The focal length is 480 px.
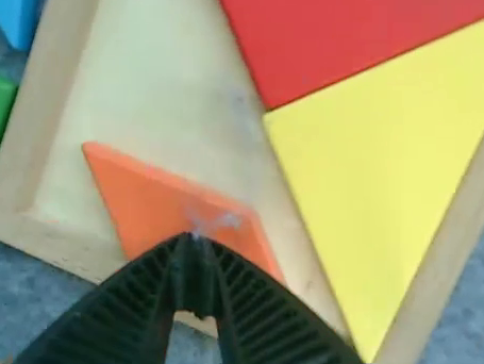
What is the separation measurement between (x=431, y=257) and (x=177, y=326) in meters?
0.068

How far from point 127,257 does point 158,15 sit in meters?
0.062

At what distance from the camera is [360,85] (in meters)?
0.109

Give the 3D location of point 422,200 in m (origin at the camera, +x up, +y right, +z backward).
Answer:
(-0.004, 0.041, -0.112)

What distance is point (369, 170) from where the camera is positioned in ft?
0.366

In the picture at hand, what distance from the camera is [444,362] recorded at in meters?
0.128

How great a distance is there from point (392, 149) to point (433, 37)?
0.026 metres

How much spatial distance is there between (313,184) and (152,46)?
0.171 ft

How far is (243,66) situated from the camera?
0.116 meters

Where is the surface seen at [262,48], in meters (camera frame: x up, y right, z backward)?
(0.031, 0.005, -0.109)

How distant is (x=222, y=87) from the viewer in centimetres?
11.8

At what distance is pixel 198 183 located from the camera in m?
0.122

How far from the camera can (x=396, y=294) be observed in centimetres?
11.6

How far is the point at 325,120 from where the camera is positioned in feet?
0.363

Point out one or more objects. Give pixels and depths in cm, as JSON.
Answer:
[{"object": "orange triangle", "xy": [148, 202], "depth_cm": 12.1}]
